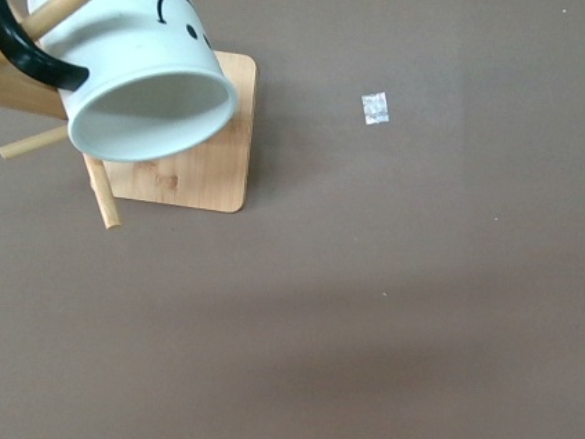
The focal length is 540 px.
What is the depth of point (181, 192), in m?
0.569
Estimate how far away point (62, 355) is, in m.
0.604
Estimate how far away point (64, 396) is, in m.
0.613
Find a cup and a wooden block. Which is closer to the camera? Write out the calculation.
Cup: pixel (131, 64), depth ~ 26.8 cm
Wooden block: pixel (204, 177), depth ~ 56.7 cm
Depths: 26.8 < 56.7
Answer: cup
